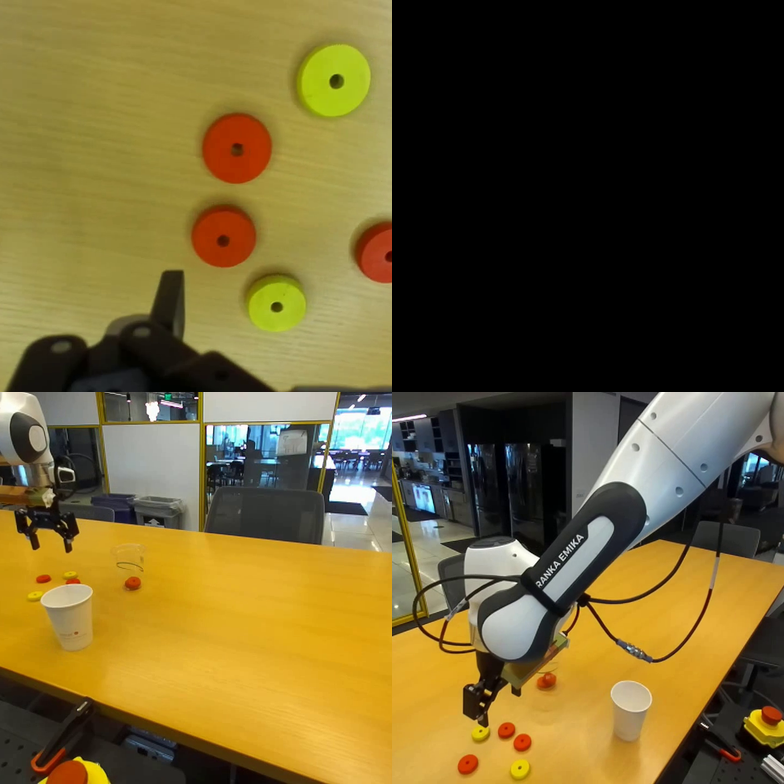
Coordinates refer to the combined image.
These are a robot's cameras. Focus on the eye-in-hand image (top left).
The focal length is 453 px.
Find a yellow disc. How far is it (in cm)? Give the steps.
Pixel: (277, 318)
Edge pixels: (246, 305), (305, 300)
Apparent size = √((305 − 246)² + (305 − 300)²) = 59 px
True size ≈ 3.6 cm
Depth = focal length × true size / apparent size = 453 × 3.6 / 59 = 27.6 cm
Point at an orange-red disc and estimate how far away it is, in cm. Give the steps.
Pixel: (223, 226)
Edge pixels: (190, 236), (255, 236)
Apparent size = 255 − 190 = 65 px
True size ≈ 3.7 cm
Depth = focal length × true size / apparent size = 453 × 3.7 / 65 = 25.8 cm
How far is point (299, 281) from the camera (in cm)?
28.3
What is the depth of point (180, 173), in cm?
25.4
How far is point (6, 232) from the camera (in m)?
0.263
